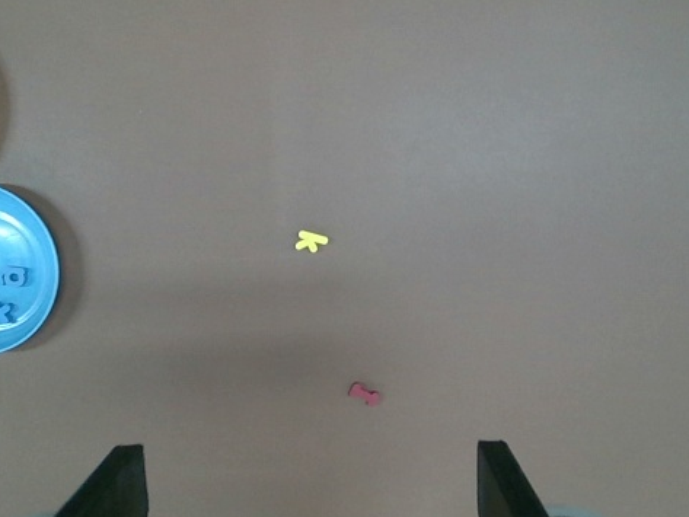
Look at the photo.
As far as I can tell, point (321, 5) is 608 millimeters from the camera.
Measured point to point, point (412, 137) and point (353, 485) are 408 millimeters apart.
Seen from the camera, point (426, 18) lies at a depth of 602 millimeters.
Relative to the camera, point (431, 160) sits at a depth of 618 millimeters.
The photo places point (412, 137) at a depth of 617 millimeters.
